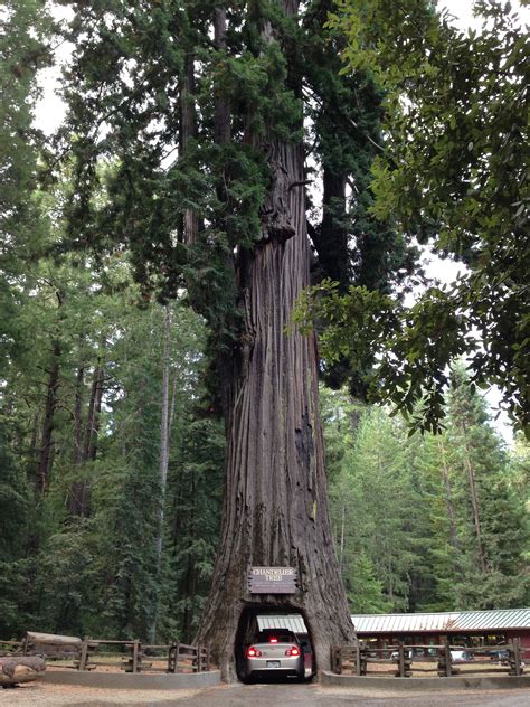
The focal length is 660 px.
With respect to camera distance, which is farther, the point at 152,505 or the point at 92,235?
the point at 152,505

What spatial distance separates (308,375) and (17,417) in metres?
15.8

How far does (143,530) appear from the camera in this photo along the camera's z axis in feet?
74.0

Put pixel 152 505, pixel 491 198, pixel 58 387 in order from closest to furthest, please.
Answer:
pixel 491 198
pixel 152 505
pixel 58 387

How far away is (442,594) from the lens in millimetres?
40531

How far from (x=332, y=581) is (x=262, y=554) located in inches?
55.3

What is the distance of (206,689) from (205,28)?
44.8 feet

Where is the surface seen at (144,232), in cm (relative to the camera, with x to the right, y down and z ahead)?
(-269, -272, 1480)

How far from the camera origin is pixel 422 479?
49312mm

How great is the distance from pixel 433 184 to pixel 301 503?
799cm

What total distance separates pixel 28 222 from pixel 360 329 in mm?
14760

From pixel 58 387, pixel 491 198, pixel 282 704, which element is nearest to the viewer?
pixel 491 198

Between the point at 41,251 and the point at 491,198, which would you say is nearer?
the point at 491,198

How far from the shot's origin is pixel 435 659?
1075 centimetres

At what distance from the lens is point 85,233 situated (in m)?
15.6

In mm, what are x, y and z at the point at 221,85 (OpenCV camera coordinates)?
(-754, -4693, 11578)

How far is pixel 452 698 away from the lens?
27.8 ft

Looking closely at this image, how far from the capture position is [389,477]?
1818 inches

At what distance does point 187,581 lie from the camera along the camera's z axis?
88.3 ft

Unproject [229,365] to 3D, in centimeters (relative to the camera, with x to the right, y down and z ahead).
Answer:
(-71, 24, 1330)

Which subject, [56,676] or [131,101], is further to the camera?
[131,101]

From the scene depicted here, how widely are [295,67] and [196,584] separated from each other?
20.0 metres

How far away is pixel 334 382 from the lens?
1767 centimetres
